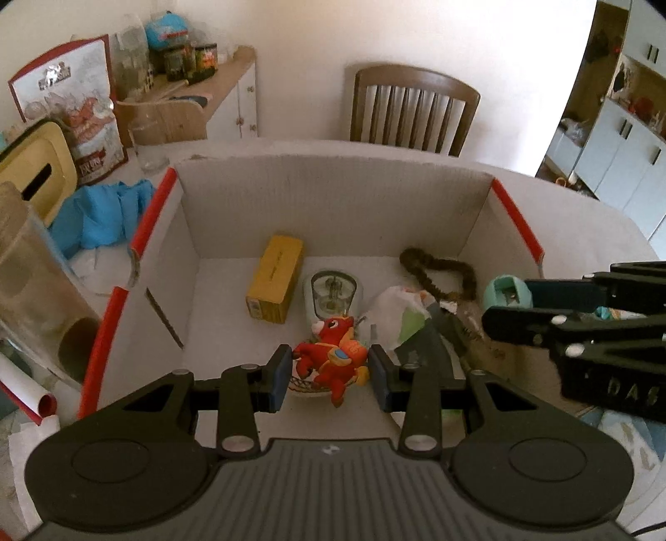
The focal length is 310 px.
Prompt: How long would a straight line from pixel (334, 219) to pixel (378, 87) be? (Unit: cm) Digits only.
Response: 84

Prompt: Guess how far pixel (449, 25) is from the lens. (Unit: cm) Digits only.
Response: 73

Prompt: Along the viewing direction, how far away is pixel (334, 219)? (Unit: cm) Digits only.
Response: 27

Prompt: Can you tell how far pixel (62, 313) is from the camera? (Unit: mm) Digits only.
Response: 130

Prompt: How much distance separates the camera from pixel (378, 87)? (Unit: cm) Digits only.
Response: 87

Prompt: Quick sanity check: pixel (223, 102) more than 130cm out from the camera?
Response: Nope.

